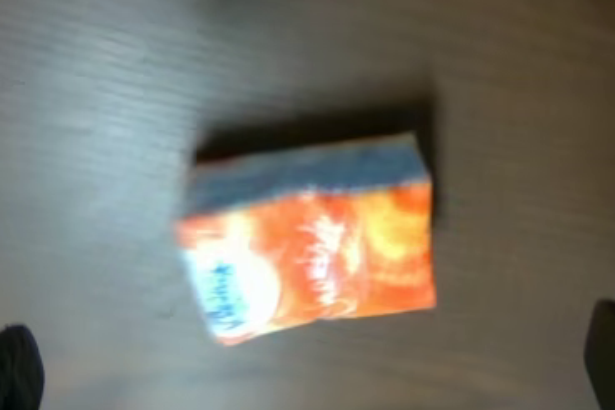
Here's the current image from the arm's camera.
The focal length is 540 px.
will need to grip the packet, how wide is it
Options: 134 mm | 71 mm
71 mm
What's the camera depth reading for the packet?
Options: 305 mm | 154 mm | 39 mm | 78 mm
154 mm
